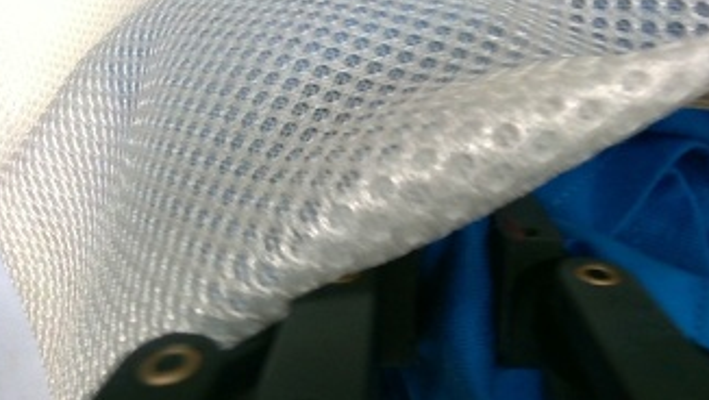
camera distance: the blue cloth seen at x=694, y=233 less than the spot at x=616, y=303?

No.

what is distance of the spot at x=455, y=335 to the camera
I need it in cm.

8.7

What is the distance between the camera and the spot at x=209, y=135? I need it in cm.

9.1

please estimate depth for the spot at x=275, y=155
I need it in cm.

8.4

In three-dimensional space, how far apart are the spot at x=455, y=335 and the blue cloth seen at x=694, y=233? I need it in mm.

65

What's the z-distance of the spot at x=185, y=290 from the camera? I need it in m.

0.086

